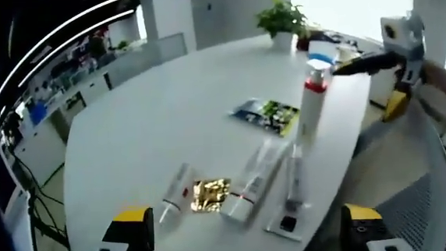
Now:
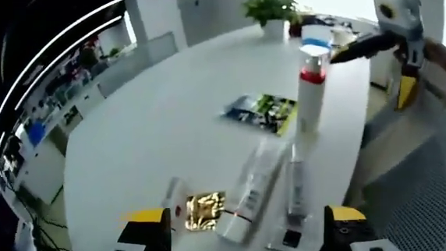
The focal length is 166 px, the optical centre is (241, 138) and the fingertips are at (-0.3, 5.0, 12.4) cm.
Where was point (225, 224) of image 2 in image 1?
[231, 206]
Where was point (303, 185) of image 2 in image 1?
[301, 179]
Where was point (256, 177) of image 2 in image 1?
[260, 167]
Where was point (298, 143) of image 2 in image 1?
[298, 143]
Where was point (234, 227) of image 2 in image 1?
[239, 208]
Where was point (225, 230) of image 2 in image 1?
[231, 210]
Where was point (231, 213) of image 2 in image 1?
[237, 195]
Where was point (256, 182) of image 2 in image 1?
[261, 171]
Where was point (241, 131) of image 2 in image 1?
[247, 130]
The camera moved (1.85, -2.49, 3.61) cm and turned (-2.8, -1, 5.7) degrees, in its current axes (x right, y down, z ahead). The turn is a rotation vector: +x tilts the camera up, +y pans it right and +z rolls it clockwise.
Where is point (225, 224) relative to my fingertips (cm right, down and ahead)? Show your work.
Match in image 1: (231, 206)
Lens distortion: too large to triangulate
Estimated depth ≈ 18.7 cm
Right of the camera ≈ -2.0 cm
Down from the camera ≈ 10.8 cm
From the fingertips = (right, down, depth) − fingertips = (-2.0, 10.8, 18.7) − (-0.3, 5.0, 12.4) = (-1.7, 5.8, 6.3) cm
Is that point where the fingertips would close? no
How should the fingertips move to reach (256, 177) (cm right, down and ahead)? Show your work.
Match in image 1: (260, 167)
Lens distortion: small
With the camera's turn undone = (260, 167) rotated by (2.8, 1, -5.7) degrees = (265, 157)
Parallax in y = 157 − 177 = -20 px
Pixels from centre = 157 − 138 = 19 px
Depth = (focal length × move down − pixels from centre × move ahead) ÷ parallax = (166 × (-2.49) − 19 × 3.61) ÷ (-20) = (-413.34 − 68.59) ÷ (-20) = -481.93 ÷ (-20) = 24.1 cm
Right of the camera = (x − centre x) × depth ÷ focal length = (256 − 241) × 24.1 ÷ 166 = 2.2 cm
Down from the camera = (y − centre y) × depth ÷ focal length = (177 − 138) × 24.1 ÷ 166 = 5.7 cm
From the fingertips = (right, down, depth) − fingertips = (2.2, 5.7, 24.1) − (-0.3, 5.0, 12.4) = (2.5, 0.7, 11.7) cm
Is that point where the fingertips would close? no
